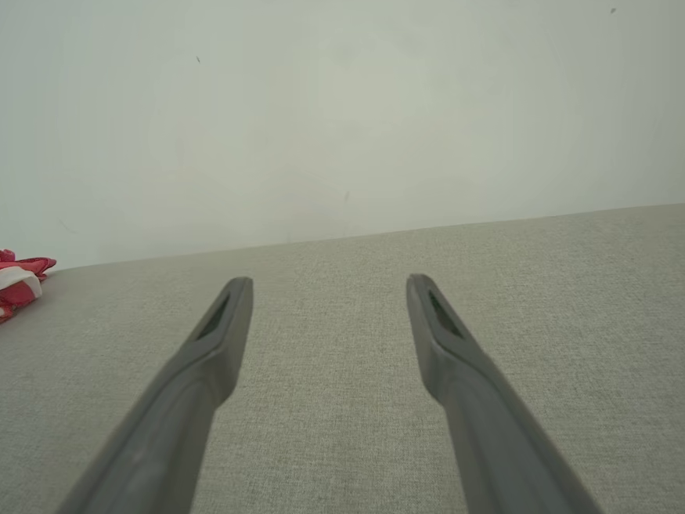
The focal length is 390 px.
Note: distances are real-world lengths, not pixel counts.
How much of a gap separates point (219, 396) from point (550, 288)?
0.29m

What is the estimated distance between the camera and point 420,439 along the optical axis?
20.7 centimetres

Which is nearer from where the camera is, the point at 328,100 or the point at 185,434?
the point at 185,434

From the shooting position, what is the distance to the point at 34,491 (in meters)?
0.22

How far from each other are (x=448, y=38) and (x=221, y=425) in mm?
561

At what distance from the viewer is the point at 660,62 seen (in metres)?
0.52

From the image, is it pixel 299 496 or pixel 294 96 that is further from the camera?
pixel 294 96

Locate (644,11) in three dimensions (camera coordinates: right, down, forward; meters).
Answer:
(0.395, -0.322, 0.498)

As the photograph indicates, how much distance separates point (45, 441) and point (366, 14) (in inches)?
23.73

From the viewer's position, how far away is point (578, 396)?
0.21 meters

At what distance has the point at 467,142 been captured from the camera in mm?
598

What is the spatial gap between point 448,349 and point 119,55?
74.7cm

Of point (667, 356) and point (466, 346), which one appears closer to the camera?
point (466, 346)

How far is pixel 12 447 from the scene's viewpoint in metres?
0.26

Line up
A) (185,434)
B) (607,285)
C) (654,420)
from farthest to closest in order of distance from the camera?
(607,285)
(654,420)
(185,434)

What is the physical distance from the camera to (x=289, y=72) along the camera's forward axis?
59.6cm

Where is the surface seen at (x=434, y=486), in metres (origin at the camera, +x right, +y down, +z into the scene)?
(0.046, 0.115, 0.184)

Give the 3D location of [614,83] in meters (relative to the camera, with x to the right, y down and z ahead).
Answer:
(0.379, -0.242, 0.536)

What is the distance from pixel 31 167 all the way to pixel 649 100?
105.7cm

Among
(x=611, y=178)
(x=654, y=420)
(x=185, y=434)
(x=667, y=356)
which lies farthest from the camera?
(x=611, y=178)

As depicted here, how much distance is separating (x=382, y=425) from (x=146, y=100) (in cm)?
66.1

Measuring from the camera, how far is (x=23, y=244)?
0.82 meters

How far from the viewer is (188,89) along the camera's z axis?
63.0 cm
